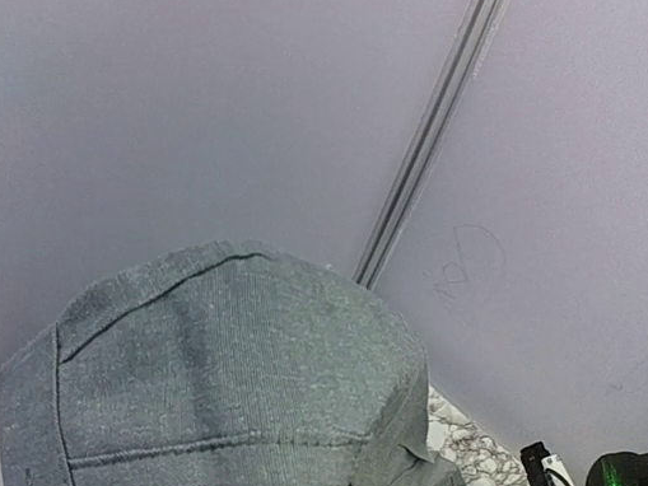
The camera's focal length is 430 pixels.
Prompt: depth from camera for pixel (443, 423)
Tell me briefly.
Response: Roughly 586 millimetres.

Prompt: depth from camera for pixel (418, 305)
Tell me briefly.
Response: Roughly 720 millimetres.

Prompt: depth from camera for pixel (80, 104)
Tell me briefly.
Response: Roughly 275 millimetres.

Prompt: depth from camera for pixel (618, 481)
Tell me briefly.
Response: Roughly 279 millimetres.

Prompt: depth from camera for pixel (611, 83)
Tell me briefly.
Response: Roughly 453 millimetres.

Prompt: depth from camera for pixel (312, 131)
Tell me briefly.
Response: Roughly 478 millimetres.

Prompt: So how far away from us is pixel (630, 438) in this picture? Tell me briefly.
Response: 481 millimetres from the camera.

